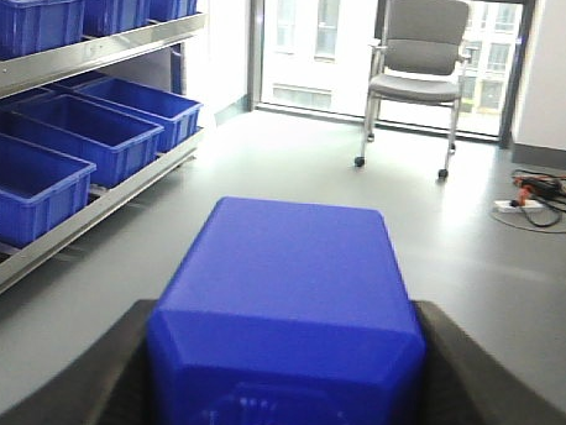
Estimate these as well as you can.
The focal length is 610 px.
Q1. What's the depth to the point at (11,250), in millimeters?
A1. 1757 mm

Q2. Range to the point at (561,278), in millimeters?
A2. 2259 mm

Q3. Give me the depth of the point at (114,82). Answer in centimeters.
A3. 278.6 cm

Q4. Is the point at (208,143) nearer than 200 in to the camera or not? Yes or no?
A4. yes

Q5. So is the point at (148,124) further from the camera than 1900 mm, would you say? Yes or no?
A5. yes

